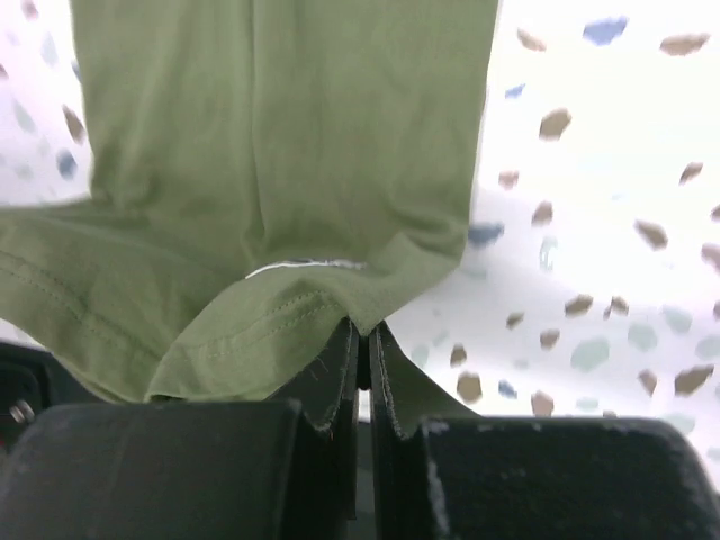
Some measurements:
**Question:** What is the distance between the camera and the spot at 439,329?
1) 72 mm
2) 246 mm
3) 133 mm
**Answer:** 2) 246 mm

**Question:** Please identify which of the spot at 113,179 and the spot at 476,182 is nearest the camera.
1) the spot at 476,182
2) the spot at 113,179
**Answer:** 1) the spot at 476,182

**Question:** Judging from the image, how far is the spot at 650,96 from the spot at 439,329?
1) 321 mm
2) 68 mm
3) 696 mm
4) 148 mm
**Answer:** 4) 148 mm

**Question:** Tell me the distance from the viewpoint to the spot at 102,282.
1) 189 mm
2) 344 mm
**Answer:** 1) 189 mm

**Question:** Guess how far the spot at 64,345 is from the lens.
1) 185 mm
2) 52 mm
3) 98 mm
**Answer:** 1) 185 mm

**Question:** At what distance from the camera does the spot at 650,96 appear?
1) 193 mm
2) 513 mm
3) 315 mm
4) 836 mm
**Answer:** 1) 193 mm

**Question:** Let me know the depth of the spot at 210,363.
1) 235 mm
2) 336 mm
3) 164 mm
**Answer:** 3) 164 mm

